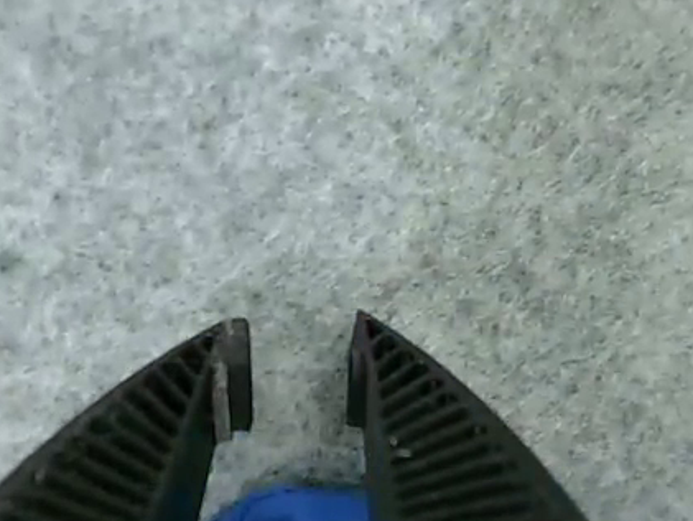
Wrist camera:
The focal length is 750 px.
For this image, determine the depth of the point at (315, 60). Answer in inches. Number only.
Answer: 4.9
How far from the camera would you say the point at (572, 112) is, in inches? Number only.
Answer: 5.6
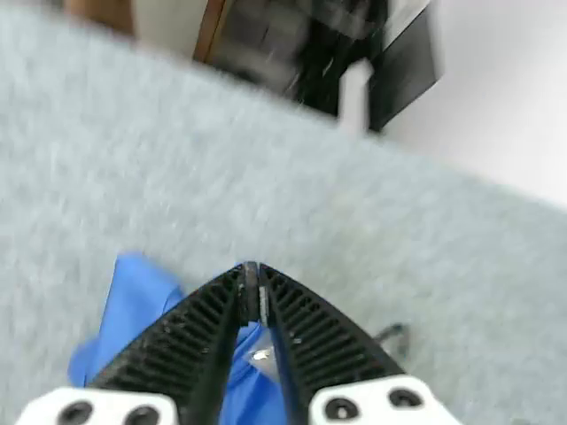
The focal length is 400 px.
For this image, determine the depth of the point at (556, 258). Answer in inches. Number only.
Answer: 18.6
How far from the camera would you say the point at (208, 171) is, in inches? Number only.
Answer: 14.8
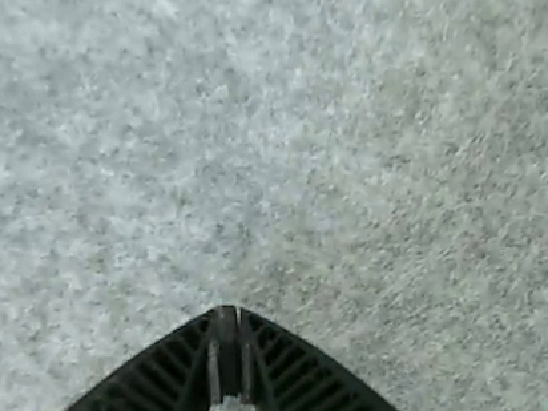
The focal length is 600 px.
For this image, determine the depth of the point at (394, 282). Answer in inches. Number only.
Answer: 5.7
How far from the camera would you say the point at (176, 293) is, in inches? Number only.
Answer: 5.3
